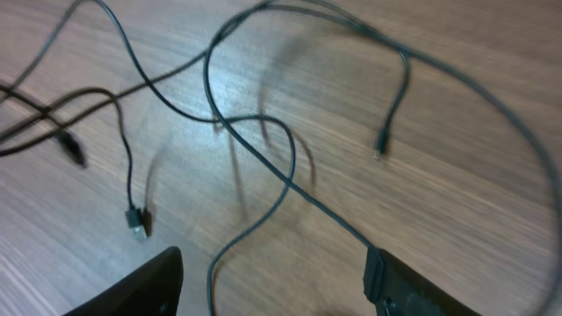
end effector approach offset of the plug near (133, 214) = 147 mm.
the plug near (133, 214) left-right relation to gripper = Left.
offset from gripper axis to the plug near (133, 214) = 136 mm to the left / 88 mm down.
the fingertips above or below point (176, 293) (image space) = Above.
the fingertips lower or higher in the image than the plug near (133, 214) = Lower.
